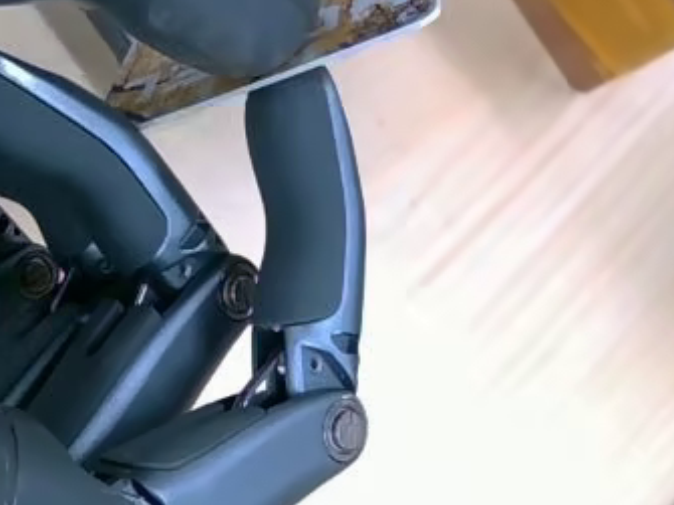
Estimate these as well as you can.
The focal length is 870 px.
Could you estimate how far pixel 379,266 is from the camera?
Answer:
I'd say 11.1 inches.
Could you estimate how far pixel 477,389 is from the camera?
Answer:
I'd say 11.3 inches.
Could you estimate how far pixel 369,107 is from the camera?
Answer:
I'd say 11.4 inches.
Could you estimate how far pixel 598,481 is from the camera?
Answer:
I'd say 11.7 inches.
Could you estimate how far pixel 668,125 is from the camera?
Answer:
I'd say 13.3 inches.
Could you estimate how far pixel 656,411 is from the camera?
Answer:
I'd say 12.3 inches.
